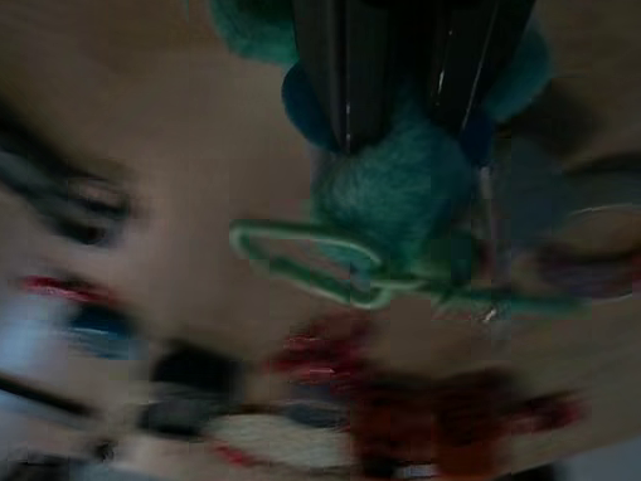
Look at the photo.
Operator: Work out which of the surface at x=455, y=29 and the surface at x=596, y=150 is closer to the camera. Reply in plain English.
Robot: In the depth comparison of the surface at x=455, y=29 and the surface at x=596, y=150, the closer one is the surface at x=455, y=29.
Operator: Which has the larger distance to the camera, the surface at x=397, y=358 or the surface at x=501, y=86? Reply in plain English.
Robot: In this photo, of the surface at x=397, y=358 and the surface at x=501, y=86, the more distant one is the surface at x=397, y=358.
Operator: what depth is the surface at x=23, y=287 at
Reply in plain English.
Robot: From where the picture was taken, the surface at x=23, y=287 is about 42.4 cm away.
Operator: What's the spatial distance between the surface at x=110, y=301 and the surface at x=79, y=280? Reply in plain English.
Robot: Taking depth into account, the surface at x=110, y=301 and the surface at x=79, y=280 are 3.5 cm apart.
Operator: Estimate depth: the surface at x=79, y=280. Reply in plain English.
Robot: Seen from the camera, the surface at x=79, y=280 lies at a depth of 40.1 cm.
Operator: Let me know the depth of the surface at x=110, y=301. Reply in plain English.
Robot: Looking through the camera, the surface at x=110, y=301 is about 42.7 cm away.
